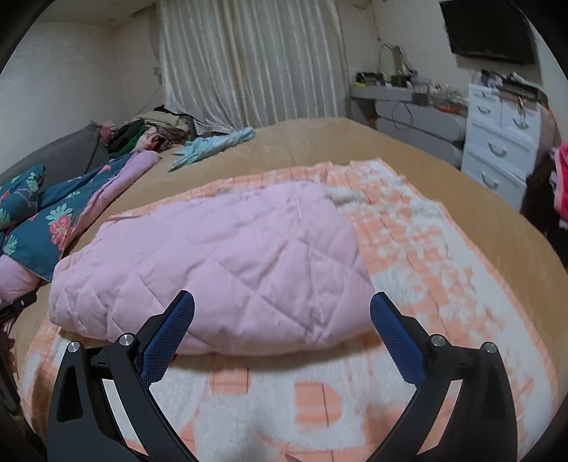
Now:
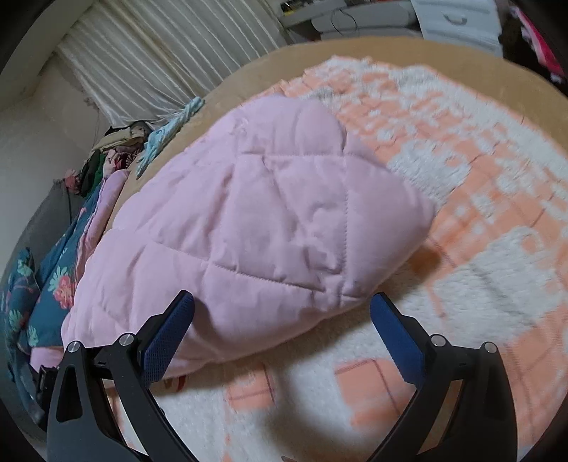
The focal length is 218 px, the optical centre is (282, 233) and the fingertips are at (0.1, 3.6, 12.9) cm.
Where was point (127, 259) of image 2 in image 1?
[186, 261]
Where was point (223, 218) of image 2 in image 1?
[273, 272]
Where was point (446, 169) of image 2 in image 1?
[409, 291]
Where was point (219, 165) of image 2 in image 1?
[276, 234]
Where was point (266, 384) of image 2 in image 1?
[245, 379]
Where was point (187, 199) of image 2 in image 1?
[253, 246]
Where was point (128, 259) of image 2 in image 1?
[187, 262]
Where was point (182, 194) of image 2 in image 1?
[246, 242]
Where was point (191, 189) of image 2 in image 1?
[254, 242]
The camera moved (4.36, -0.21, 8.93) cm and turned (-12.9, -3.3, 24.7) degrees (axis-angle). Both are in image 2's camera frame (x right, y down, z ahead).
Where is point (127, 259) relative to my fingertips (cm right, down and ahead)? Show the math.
Match in image 1: (186, 261)
Lens distortion: too large to triangulate
Depth ≈ 13.5 cm
Right of the camera ≈ -11.8 cm
Down from the camera ≈ 2.0 cm
From the fingertips = (right, down, depth) − fingertips = (-11.8, 2.0, 13.5) − (0.1, 3.6, 12.9) = (-11.9, -1.6, 0.6) cm
Between the fingers? no
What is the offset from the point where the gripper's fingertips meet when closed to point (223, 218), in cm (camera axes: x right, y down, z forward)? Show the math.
Match in image 1: (273, 272)
Lens distortion: small
Corrected for the turn = (273, 272) rotated by (12.9, 3.3, -24.7) degrees = (292, 222)
Parallax in x = 292 − 223 = 69 px
Pixels from centre = 292 − 282 = 10 px
Depth = (focal length × move right − pixels from centre × move ahead) / parallax = (218 × 4.36 − 10 × 8.93) / 69 = (950.48 − 89.3) / 69 = 861.18 / 69 = 12.5 cm
Right of the camera = (x − centre x) × depth / focal length = (223 − 282) × 12.5 / 218 = -3.4 cm
Down from the camera = (y − centre y) × depth / focal length = (218 − 233) × 12.5 / 218 = -0.9 cm
From the fingertips = (right, down, depth) − fingertips = (-3.4, -0.9, 12.5) − (0.1, 3.6, 12.9) = (-3.5, -4.5, -0.4) cm
Between the fingers? no
